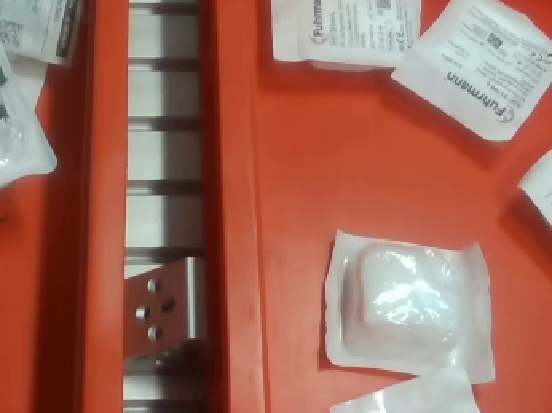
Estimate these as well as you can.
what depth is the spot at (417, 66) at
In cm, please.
About 54.1 centimeters
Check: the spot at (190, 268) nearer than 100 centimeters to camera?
Yes
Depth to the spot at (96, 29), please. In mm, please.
About 461 millimeters
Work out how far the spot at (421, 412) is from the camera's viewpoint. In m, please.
About 0.471 meters
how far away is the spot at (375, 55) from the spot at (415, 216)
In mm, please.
About 92 millimeters
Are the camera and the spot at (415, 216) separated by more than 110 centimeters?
No
